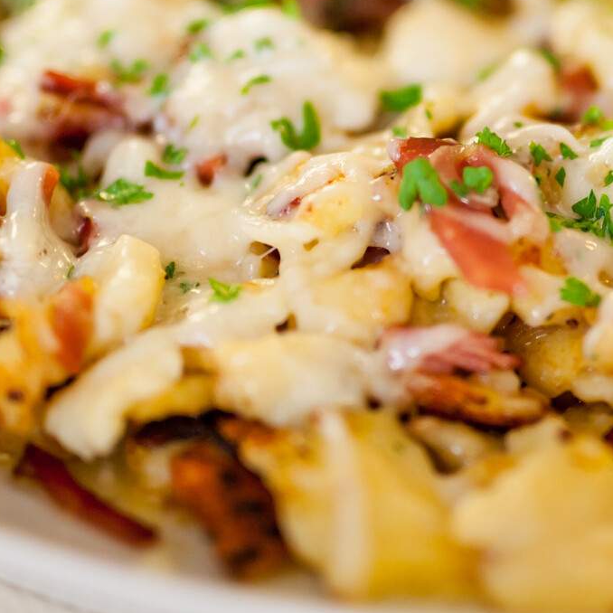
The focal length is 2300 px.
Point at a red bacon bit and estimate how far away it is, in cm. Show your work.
Pixel: (81, 499)
Endpoints: (23, 456), (146, 544)
Size in the image = √((146 - 23)² + (544 - 456)²) = 151 px
Physical size ≈ 2.3 cm
Distance = focal length · physical size / size in the image = 2300 · 2.3 / 151 = 35.0 cm
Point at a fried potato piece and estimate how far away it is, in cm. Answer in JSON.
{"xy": [576, 536], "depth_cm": 32.4}
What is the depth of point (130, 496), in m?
0.350
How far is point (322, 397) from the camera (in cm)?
34.7
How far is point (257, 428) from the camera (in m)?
0.345
